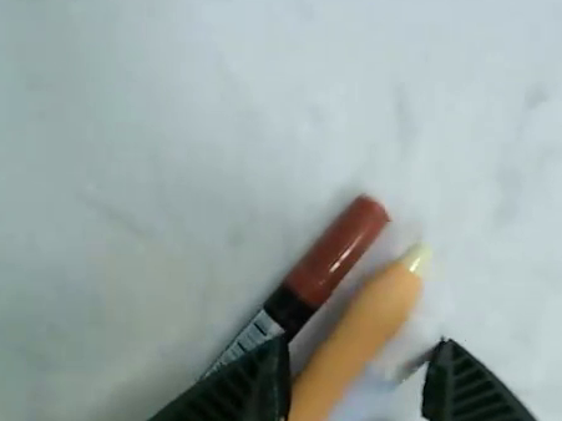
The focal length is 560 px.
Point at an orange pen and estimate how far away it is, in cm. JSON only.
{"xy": [384, 303], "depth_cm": 12.7}
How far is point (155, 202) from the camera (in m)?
0.132
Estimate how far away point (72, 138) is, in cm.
13.0
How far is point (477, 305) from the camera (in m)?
0.129
